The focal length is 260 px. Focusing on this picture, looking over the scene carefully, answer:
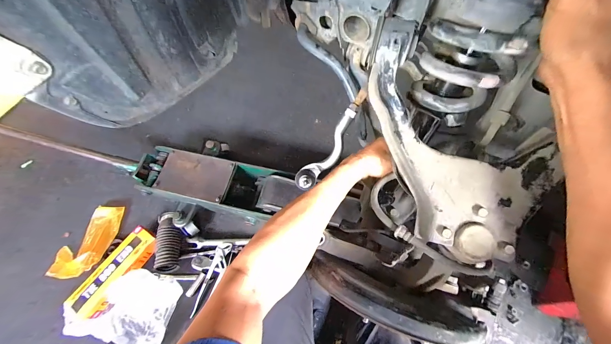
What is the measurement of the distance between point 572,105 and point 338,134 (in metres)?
0.369

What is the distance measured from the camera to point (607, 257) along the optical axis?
0.729 ft

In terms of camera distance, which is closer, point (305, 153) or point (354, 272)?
point (354, 272)

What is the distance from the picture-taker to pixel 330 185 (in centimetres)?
40.7

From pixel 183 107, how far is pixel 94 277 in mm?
660

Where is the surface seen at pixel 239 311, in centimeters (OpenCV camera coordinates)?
(-6.9, 14.7, 27.2)

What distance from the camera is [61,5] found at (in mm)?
251

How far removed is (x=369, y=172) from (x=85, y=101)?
0.426 meters

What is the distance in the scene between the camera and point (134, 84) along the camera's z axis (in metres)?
0.386

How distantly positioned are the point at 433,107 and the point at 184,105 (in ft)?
3.239

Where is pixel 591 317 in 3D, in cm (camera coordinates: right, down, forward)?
(25.9, 13.2, 23.5)

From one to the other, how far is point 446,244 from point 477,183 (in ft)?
0.279

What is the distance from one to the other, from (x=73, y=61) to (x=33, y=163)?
3.389 feet

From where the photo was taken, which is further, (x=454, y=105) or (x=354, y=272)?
(x=354, y=272)

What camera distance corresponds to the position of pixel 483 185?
12.65 inches

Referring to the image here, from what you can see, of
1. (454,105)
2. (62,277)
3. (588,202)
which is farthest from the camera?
(62,277)

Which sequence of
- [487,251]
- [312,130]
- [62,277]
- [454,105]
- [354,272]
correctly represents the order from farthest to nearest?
[312,130]
[62,277]
[354,272]
[454,105]
[487,251]

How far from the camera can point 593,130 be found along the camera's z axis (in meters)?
0.218

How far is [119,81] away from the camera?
1.205ft

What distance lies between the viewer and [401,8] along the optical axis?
1.508 ft

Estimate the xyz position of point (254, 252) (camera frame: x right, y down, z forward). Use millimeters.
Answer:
(-65, 103, 334)

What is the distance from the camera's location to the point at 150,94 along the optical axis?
1.400 feet

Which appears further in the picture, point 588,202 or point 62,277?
point 62,277
